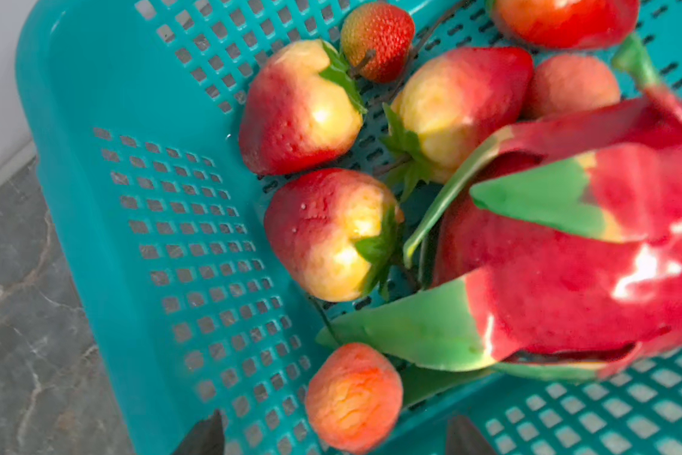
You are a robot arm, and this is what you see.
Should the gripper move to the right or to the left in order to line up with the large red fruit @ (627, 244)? right
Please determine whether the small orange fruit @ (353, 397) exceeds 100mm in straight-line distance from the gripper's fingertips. no
